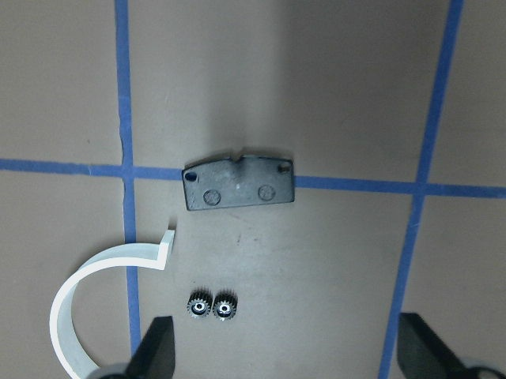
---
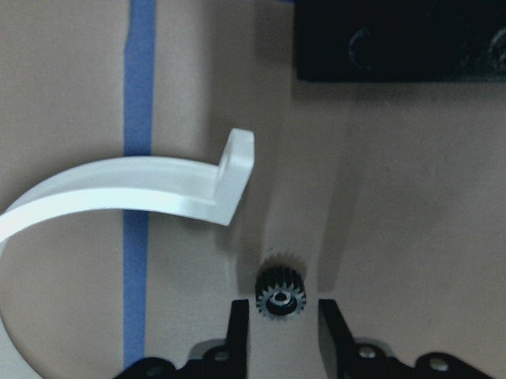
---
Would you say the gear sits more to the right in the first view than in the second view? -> No.
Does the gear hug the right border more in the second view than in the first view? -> Yes.
